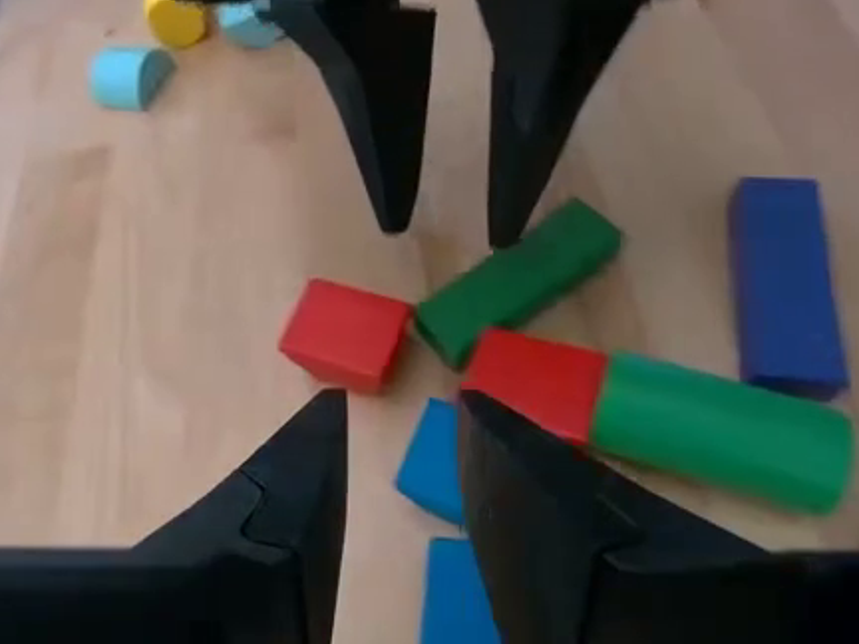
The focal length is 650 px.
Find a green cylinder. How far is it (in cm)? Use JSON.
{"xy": [688, 422], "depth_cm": 17.4}
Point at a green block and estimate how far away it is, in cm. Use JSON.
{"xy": [525, 277], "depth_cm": 21.6}
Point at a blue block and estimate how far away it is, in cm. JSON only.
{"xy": [782, 279], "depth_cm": 19.9}
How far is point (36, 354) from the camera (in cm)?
25.9
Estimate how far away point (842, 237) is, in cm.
21.7
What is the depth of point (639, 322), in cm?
21.5
